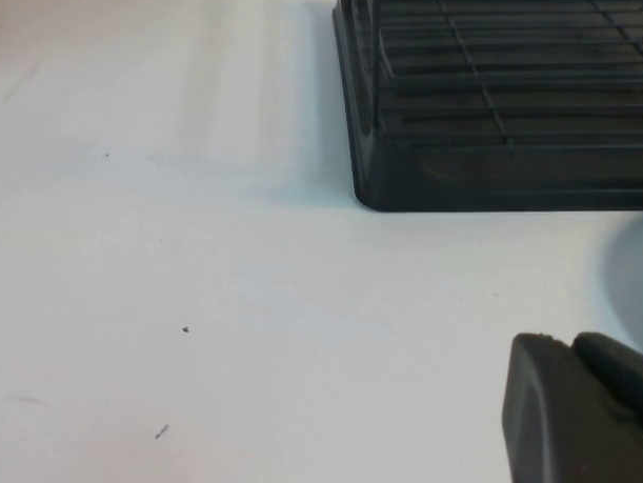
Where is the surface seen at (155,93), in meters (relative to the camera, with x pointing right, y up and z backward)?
(-0.123, 0.110, -0.475)

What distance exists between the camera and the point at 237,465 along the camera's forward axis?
0.814 feet

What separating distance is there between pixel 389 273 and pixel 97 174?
0.648ft

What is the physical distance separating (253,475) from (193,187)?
0.196 metres

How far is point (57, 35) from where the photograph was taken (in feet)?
1.834

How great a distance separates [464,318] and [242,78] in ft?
0.922

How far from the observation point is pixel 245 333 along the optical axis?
30.1 centimetres

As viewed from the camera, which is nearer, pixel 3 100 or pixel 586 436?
pixel 586 436

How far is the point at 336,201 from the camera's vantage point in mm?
377

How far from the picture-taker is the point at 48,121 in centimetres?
44.5

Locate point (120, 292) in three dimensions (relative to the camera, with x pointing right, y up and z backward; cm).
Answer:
(-10.2, -2.6, -32.4)

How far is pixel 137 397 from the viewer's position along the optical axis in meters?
0.275

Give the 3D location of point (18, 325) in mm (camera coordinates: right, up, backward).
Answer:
(-146, -41, -307)

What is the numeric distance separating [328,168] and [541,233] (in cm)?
13.3

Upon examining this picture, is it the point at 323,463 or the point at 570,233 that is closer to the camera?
the point at 323,463

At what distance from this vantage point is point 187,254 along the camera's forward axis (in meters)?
0.344

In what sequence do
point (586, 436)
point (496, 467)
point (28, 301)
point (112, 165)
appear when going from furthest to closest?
point (112, 165)
point (28, 301)
point (496, 467)
point (586, 436)

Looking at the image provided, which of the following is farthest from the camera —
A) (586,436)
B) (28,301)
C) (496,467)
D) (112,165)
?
(112,165)

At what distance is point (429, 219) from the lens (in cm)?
36.4

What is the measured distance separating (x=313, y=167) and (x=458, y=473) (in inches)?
8.52

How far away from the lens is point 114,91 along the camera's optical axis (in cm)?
47.8

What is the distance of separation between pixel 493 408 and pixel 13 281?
244 millimetres
